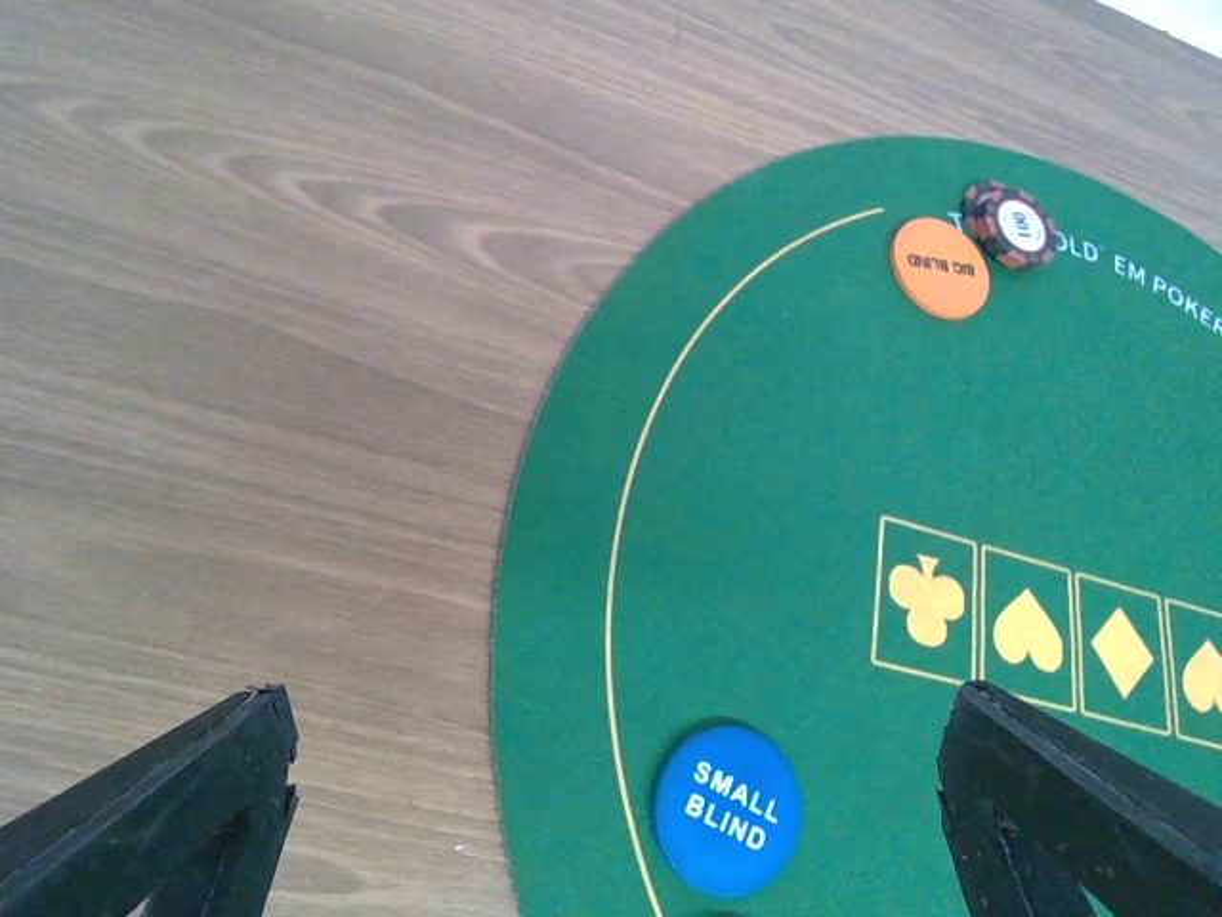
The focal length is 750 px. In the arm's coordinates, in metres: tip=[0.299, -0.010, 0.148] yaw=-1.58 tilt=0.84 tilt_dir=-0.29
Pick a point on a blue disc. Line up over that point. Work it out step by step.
Blue disc: at (728, 797)
Where the gripper would land: (474, 738)
Gap right in the picture ~ 0.077 m
Gap up in the picture ~ -0.018 m
Picture right, in the arm's axes = (cos(yaw), sin(yaw)) = (cos(-1.58), sin(-1.58)) = (-0.009, -1.000)
Picture up, in the arm's axes = (-sin(yaw), cos(yaw)) = (1.000, -0.009)
Move = gap right * picture right + gap up * picture up = 0.077 * (-0.009, -1.000) + (-0.018) * (1.000, -0.009) = (-0.019, -0.077) m
Goal = tip + move = (0.299, -0.010) + (-0.019, -0.077) = (0.280, -0.087) m
Length of the move = sqrt((-0.019)**2 + (-0.077)**2) = 0.079 m
Already lined up (within 0.02 m)? 0.079 >= 0.02, so no
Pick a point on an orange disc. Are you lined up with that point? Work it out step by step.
Orange disc: at (940, 266)
Where the gripper would land: (474, 738)
Gap right in the picture ~ 0.190 m
Gap up in the picture ~ 0.191 m
Picture right, in the arm's axes = (cos(yaw), sin(yaw)) = (cos(-1.58), sin(-1.58)) = (-0.009, -1.000)
Picture up, in the arm's axes = (-sin(yaw), cos(yaw)) = (1.000, -0.009)
Move = gap right * picture right + gap up * picture up = 0.190 * (-0.009, -1.000) + 0.191 * (1.000, -0.009) = (0.189, -0.192) m
Goal = tip + move = (0.299, -0.010) + (0.189, -0.192) = (0.488, -0.202) m
Length of the move = sqrt(0.189**2 + (-0.192)**2) = 0.269 m
Lined up (within 0.02 m)? 0.269 >= 0.02, so no
